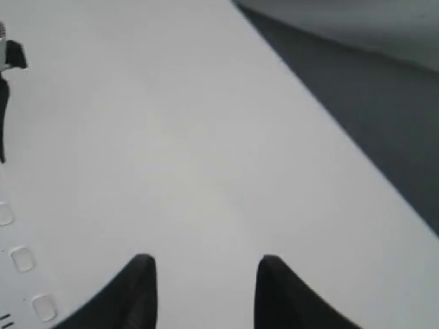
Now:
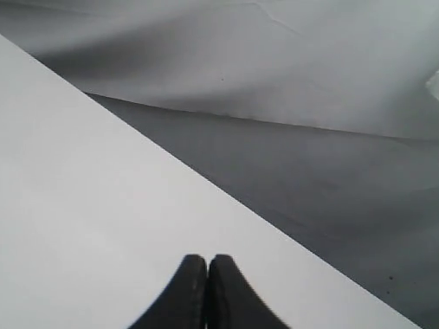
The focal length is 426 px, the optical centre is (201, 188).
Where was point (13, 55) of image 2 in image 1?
out of view
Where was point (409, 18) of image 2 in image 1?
out of view
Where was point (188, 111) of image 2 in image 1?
[362, 49]
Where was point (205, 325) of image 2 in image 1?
on the gripper
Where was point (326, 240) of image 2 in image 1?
out of view
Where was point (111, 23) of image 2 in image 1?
out of view
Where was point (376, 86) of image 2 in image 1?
out of view
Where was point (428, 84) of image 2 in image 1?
out of view
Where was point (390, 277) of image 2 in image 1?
out of view
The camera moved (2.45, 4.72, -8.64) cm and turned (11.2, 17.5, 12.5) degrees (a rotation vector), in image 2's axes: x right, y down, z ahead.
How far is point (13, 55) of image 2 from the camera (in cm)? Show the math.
In image 1: out of view, so can't triangulate
Estimated depth ~ 71.8 cm
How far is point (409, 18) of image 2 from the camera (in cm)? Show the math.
In image 1: out of view, so can't triangulate
Estimated depth ~ 65.3 cm
